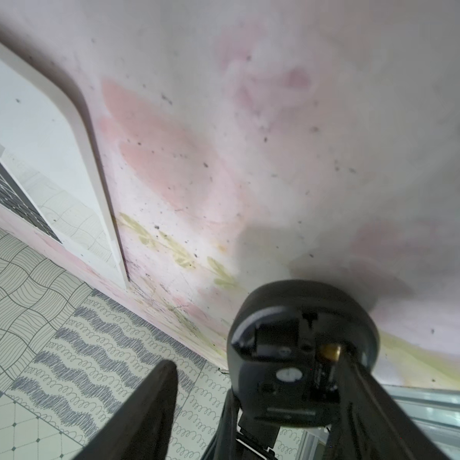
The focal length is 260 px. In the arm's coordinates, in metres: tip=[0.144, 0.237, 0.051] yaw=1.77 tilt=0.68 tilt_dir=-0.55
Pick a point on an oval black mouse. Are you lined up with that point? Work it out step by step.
Oval black mouse: at (304, 319)
Spot straight below the gripper: (264, 353)
Offset right in the image ≈ 0.009 m
Offset up in the image ≈ 0.013 m
Image right, in the arm's axes = (cos(yaw), sin(yaw)) = (cos(1.77), sin(1.77)) = (-0.198, 0.980)
Image up, in the arm's axes = (-sin(yaw), cos(yaw)) = (-0.980, -0.198)
Move = offset right × image right + offset up × image up = 0.009 × (-0.198, 0.980) + 0.013 × (-0.980, -0.198) = (-0.015, 0.006) m
New position = tip + move = (0.144, 0.237) + (-0.015, 0.006) = (0.129, 0.243) m
Distance to move = √((-0.015)² + 0.006²) = 0.016 m
Lined up (within 0.02 m)? 0.016 < 0.02, so yes
